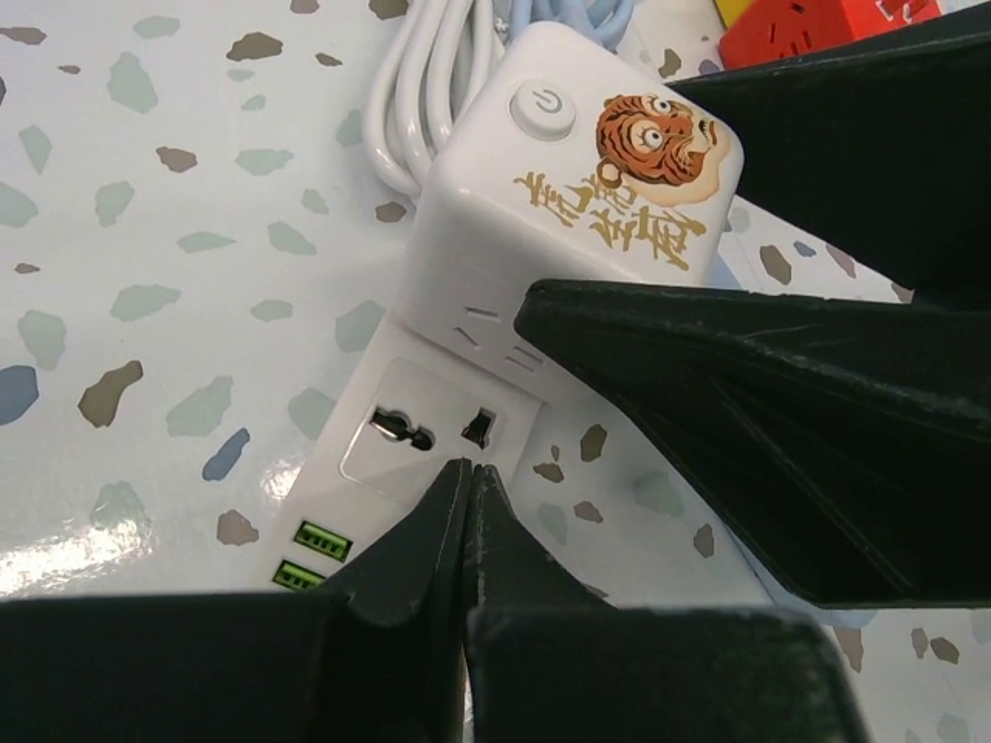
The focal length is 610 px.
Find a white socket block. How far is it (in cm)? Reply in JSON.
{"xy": [579, 171], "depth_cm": 11.4}
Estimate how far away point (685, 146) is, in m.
0.124
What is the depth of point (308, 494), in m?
0.152
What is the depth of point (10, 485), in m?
0.146
